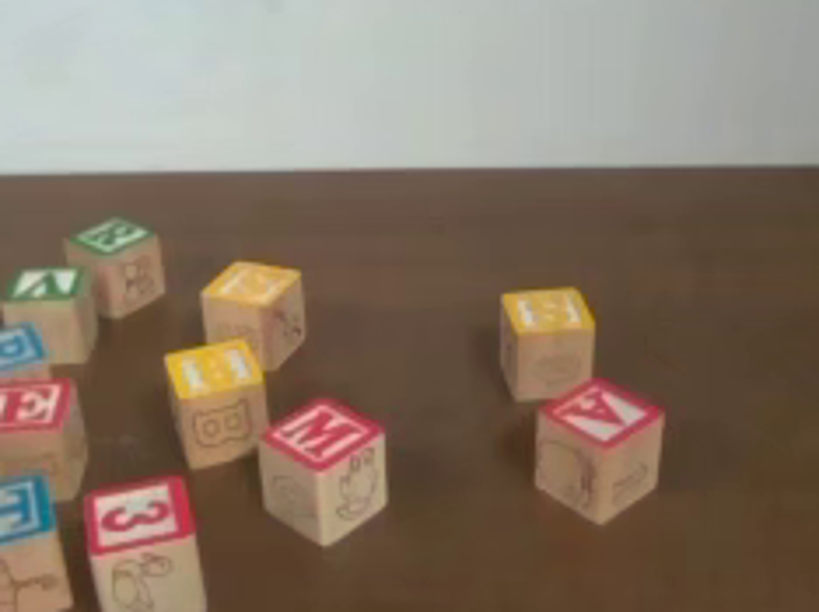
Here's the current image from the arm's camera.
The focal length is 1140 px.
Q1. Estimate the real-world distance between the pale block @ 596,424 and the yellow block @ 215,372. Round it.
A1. Straight line: 13 cm.

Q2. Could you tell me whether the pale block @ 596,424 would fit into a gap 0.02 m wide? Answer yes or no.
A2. No

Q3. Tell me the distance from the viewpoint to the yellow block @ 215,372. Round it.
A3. That's 40 cm.

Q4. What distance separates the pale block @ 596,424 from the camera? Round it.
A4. 36 cm or so.

